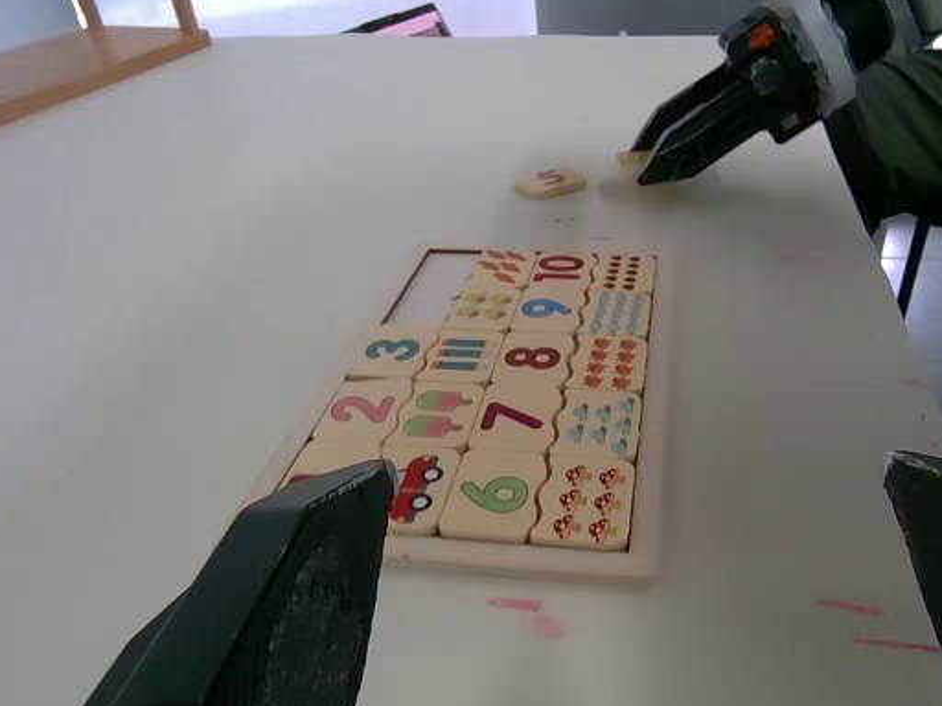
Which way, up or down in the image, would the puzzle board at (506, 383) have to slide to end up at the tile at (490, 506)?
(A) down (B) up
A
Please say whether the tile at (490, 506) is narrow enough for gripper fingers that open to 0.5 inches.
(A) Yes (B) No
B
